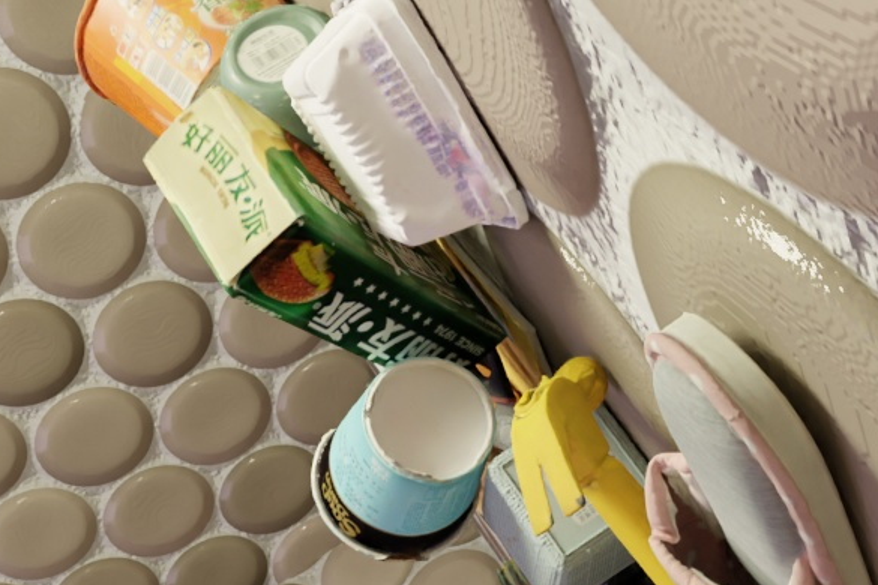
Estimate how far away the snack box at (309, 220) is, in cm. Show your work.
Opposite edges: (169, 124), (474, 364)
Real size ≈ 23.1 cm
Size in pixels = √((474 - 169)² + (364 - 124)²) = 388 px
Focal length ≈ 1380 px
Distance = focal length · real size / size in pixels = 1380 · 23.1 / 388 = 82.2 cm
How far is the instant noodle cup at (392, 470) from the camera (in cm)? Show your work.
Opposite edges: (406, 360), (406, 559)
Real size ≈ 12.1 cm
Size in pixels = 559 - 360 = 199 px
Distance = focal length · real size / size in pixels = 1380 · 12.1 / 199 = 83.9 cm
